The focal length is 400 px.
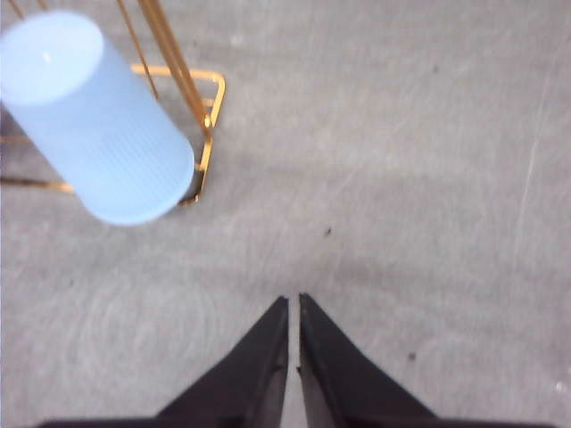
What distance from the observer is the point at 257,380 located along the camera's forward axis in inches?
3.03

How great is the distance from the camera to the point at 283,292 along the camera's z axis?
0.292m

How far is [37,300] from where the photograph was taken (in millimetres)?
297

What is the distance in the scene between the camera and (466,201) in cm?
31.3

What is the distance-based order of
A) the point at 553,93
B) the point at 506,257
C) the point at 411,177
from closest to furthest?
the point at 506,257, the point at 411,177, the point at 553,93

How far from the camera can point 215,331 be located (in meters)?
0.284

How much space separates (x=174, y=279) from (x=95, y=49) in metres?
0.167

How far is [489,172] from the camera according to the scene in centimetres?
32.2

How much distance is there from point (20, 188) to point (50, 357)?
143 millimetres

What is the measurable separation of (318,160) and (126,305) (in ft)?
0.604

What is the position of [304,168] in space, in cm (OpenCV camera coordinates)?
(0.9, -3.7, 33.1)

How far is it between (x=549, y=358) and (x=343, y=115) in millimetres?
234

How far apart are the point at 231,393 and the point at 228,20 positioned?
1.305ft

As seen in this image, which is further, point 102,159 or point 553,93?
point 553,93

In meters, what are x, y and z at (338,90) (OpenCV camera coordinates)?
(0.040, -0.109, 0.360)

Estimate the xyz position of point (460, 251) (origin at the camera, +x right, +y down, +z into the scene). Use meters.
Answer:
(0.123, 0.028, 0.298)

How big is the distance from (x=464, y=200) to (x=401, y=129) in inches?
3.08

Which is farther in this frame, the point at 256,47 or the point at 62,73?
the point at 256,47

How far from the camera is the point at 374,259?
0.980 feet

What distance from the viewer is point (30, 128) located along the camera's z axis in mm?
198

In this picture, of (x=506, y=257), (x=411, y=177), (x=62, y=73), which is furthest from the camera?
(x=411, y=177)

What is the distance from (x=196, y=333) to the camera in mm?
284
